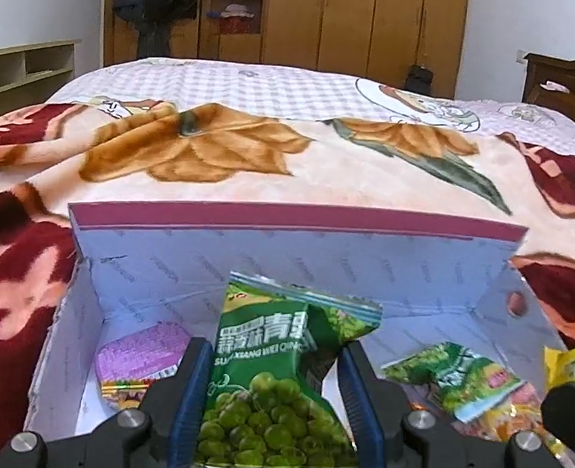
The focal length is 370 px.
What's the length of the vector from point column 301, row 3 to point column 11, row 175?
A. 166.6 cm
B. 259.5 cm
B. 259.5 cm

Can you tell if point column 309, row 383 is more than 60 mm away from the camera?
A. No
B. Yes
B. Yes

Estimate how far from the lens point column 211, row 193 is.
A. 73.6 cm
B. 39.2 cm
B. 39.2 cm

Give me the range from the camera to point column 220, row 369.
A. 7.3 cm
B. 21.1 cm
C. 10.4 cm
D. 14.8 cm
C. 10.4 cm

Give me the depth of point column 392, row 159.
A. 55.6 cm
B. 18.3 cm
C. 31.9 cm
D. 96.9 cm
A. 55.6 cm

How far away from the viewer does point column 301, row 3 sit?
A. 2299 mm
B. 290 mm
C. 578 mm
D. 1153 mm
A. 2299 mm

